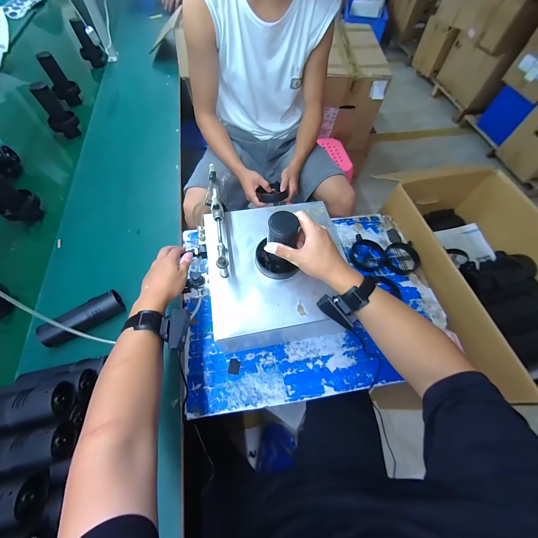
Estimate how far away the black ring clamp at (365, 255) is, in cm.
72.1
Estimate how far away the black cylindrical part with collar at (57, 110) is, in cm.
86.3
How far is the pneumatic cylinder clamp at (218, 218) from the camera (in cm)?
51.7
